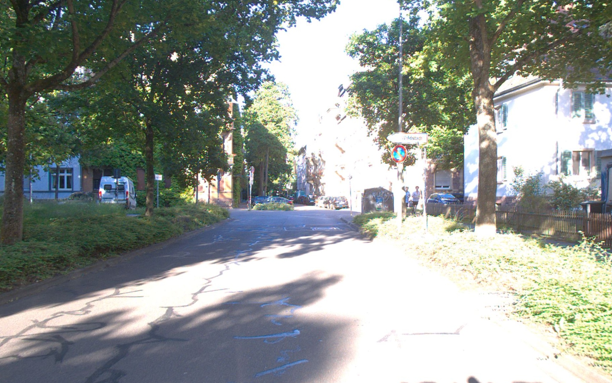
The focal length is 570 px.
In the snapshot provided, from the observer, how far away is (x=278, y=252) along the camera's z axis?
1578 cm

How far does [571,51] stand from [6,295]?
12.0m

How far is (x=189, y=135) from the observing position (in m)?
22.2

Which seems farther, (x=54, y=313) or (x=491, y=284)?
(x=491, y=284)

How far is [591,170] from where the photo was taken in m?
26.2

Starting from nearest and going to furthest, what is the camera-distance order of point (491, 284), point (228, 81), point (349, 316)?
1. point (349, 316)
2. point (491, 284)
3. point (228, 81)

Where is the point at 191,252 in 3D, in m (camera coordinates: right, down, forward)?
(-3.25, 1.65, 16.29)

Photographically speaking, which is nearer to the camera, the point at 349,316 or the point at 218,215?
the point at 349,316

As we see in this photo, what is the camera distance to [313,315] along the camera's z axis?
24.9ft

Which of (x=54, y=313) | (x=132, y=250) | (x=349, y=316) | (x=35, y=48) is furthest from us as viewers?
(x=132, y=250)

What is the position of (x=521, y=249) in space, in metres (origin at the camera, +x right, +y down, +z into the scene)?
(4.23, 1.09, 11.23)

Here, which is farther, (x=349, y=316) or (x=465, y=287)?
(x=465, y=287)

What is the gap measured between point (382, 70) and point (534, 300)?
57.3ft

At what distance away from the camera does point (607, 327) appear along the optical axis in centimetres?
533

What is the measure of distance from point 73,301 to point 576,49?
1119 centimetres

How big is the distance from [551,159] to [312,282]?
866 inches

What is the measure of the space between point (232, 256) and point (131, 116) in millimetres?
11979

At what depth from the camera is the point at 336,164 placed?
251 ft

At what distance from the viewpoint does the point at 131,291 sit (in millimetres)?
9744

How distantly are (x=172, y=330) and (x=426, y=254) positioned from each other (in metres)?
8.23

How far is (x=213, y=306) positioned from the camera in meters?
8.24

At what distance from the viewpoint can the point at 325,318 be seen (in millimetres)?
7362

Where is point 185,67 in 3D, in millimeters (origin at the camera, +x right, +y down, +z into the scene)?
(-4542, -4420, 21726)
